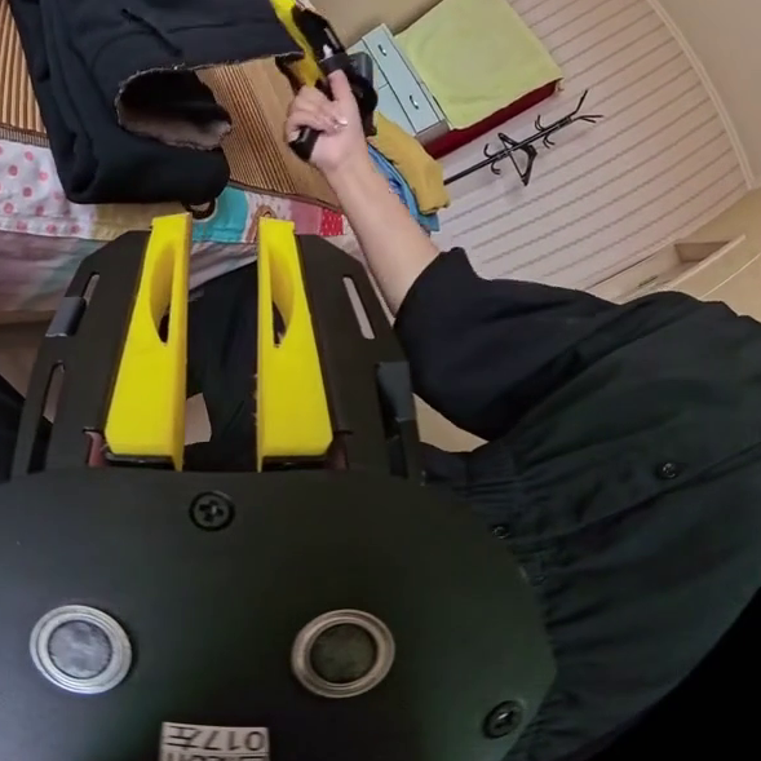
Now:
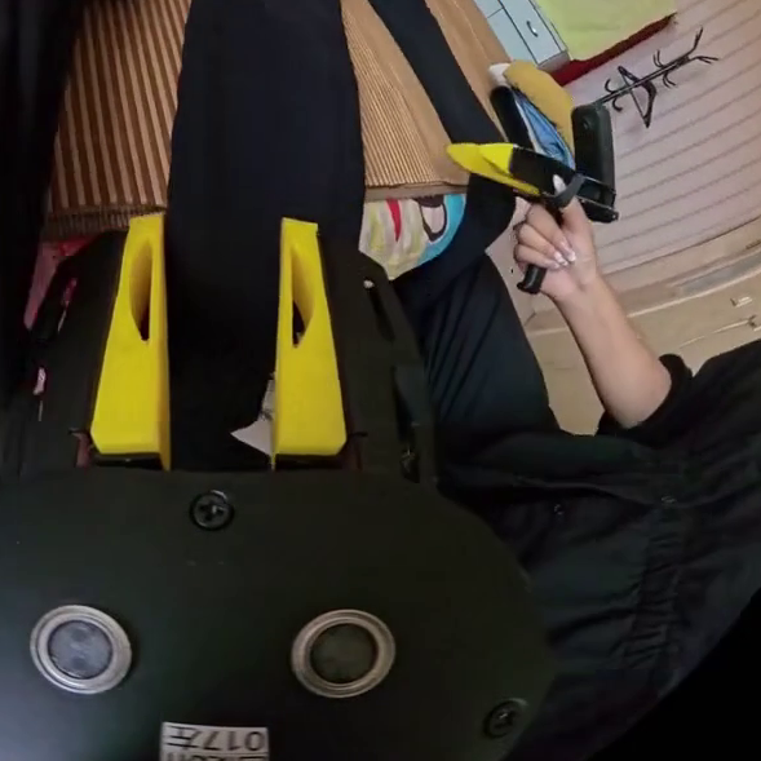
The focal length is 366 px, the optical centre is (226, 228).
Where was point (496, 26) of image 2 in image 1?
[380, 100]
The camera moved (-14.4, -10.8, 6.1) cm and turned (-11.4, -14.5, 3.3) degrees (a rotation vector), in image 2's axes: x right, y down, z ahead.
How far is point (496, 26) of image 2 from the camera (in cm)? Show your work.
Match in image 1: (380, 100)
Lens distortion: too large to triangulate
Estimated depth ≈ 153.6 cm
